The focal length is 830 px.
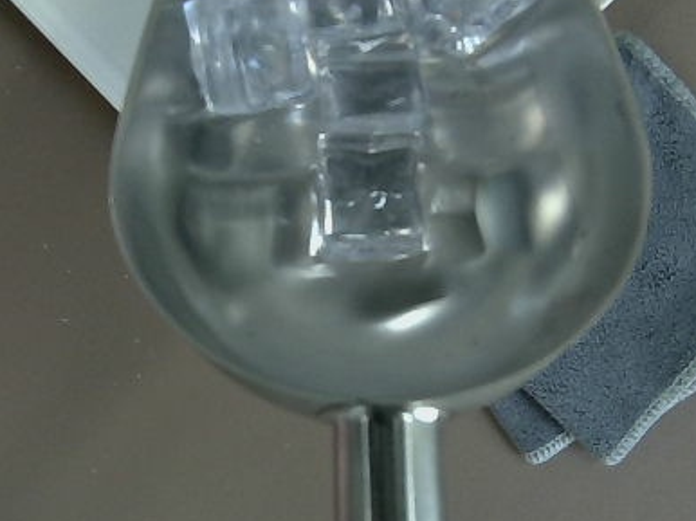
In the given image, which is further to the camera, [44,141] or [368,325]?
[44,141]

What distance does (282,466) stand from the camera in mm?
334

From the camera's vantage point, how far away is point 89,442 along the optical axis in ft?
1.089

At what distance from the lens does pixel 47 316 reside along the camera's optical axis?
0.329m

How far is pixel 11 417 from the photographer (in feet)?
1.085

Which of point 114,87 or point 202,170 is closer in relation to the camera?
point 202,170

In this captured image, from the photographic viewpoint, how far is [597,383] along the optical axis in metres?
0.326

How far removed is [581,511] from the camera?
338 mm

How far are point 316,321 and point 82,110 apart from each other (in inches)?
8.58

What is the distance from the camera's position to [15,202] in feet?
1.073

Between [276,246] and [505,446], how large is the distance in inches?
8.40

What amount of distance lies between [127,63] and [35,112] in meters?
0.042

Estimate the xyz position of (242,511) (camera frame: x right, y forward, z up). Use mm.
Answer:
(-43, 335, -102)

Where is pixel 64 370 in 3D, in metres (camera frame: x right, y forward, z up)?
(-0.114, 0.330, -0.044)

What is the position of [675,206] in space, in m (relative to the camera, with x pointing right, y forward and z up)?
(0.127, 0.329, 0.021)

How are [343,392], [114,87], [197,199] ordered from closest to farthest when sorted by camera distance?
[343,392], [197,199], [114,87]

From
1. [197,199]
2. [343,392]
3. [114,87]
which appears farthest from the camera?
[114,87]

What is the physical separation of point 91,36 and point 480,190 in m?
0.206

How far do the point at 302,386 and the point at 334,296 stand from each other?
19mm

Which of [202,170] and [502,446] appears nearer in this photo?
[202,170]

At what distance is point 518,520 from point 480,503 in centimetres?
1.7

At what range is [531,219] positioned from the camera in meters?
0.188

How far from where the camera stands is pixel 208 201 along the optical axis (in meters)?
0.160
